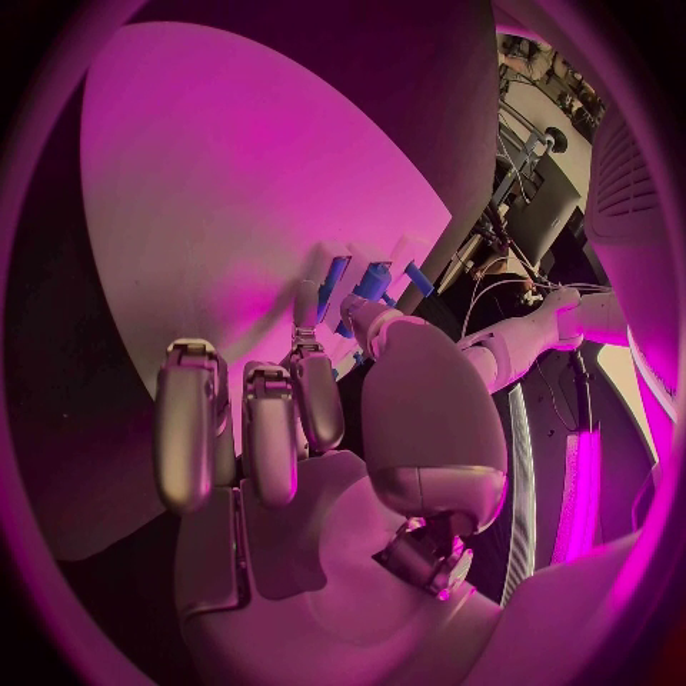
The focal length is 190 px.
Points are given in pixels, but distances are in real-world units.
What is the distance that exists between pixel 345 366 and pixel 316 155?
0.372 meters

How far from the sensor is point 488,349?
31.4 centimetres

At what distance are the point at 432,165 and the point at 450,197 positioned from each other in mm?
128

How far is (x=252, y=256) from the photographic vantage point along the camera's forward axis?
0.086m

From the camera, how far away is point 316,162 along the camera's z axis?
0.247 ft

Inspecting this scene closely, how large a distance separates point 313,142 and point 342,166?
0.023 m

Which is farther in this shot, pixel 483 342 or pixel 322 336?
pixel 483 342

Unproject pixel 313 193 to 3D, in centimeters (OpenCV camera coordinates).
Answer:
(-1.3, -6.1, 8.7)

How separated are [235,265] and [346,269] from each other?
77 mm

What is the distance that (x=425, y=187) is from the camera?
155 millimetres

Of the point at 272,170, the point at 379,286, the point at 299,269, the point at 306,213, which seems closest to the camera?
the point at 272,170

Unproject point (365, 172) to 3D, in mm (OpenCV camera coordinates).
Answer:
(16, -82, 98)

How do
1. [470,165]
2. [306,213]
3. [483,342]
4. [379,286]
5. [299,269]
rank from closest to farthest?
1. [306,213]
2. [299,269]
3. [379,286]
4. [470,165]
5. [483,342]

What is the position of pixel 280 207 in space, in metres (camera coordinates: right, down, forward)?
(-0.027, -0.051, 0.080)

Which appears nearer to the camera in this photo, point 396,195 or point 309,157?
point 309,157

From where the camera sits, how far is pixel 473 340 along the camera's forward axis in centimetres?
34.1

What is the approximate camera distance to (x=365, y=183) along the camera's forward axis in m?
0.105

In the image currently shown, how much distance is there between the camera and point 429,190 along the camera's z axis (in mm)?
164

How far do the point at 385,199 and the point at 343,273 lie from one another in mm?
58

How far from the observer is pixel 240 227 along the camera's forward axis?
7.2cm

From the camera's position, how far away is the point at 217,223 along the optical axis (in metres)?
0.063

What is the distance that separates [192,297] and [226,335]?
35mm
